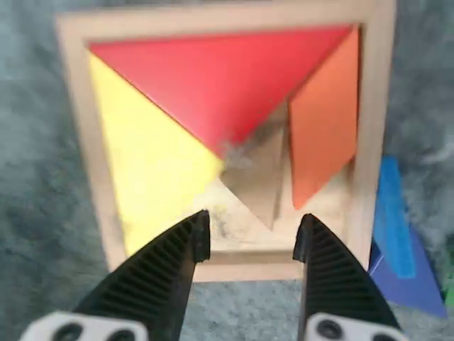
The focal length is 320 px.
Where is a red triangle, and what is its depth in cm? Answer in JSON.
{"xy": [220, 77], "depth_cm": 12.5}
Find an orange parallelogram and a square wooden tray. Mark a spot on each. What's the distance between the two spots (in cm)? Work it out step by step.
Orange parallelogram: at (323, 121), depth ≈ 12.8 cm
Square wooden tray: at (380, 106), depth ≈ 12.5 cm
Offset across the image ≈ 2.2 cm
Depth offset = 12.8 - 12.5 = 0.3 cm
Total distance = √(offset across the image² + depth offset²) = √(2.2² + 0.3²) = 2.2 cm
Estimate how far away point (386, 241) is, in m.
0.135
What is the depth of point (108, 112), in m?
0.135
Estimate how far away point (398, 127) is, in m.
0.134
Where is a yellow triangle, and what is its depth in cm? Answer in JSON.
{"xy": [149, 156], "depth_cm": 14.0}
